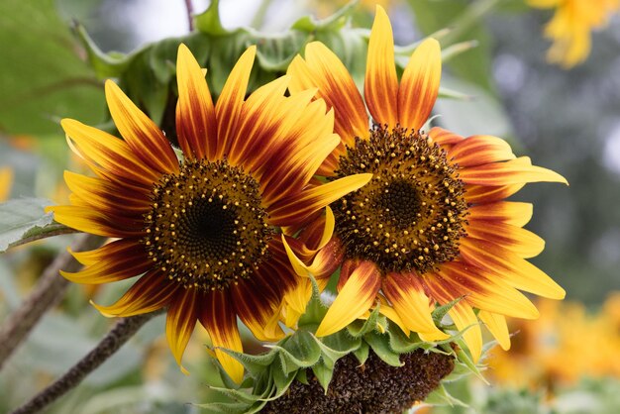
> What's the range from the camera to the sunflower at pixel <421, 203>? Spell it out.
Four hundred eighty-six millimetres.
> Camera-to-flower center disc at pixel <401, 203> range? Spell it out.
Four hundred eighty-six millimetres.
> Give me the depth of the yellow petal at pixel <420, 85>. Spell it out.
Four hundred eighty-six millimetres.
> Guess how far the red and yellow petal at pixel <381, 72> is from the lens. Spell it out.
Four hundred eighty-three millimetres.
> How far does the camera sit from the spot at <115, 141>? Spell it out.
Four hundred sixty millimetres.
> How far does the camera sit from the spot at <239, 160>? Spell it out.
Four hundred sixty-eight millimetres.
